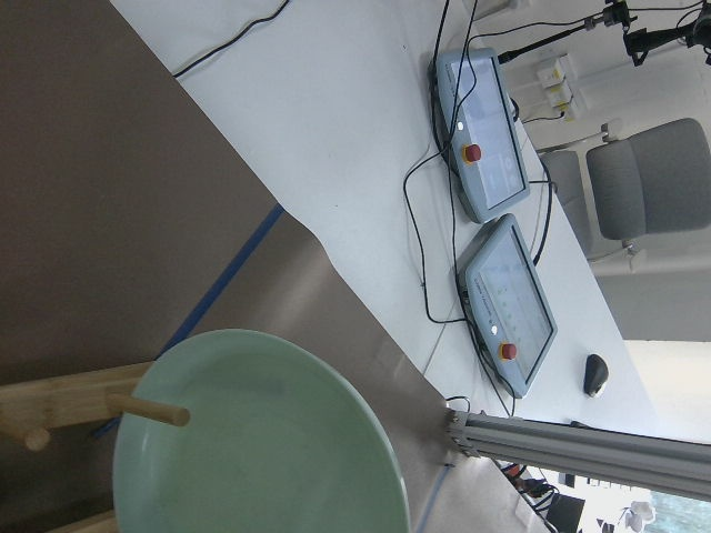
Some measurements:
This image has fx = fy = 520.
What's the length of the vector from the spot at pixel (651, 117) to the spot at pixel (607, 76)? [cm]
27.2
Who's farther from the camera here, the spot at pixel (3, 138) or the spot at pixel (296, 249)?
spot at pixel (296, 249)
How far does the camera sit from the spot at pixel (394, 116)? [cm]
80.6
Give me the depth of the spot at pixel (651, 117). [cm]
223.2
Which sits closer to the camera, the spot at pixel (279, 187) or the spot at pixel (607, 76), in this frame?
spot at pixel (279, 187)
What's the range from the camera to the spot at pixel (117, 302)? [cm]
38.5
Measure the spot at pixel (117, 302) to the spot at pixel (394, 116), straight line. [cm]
55.1
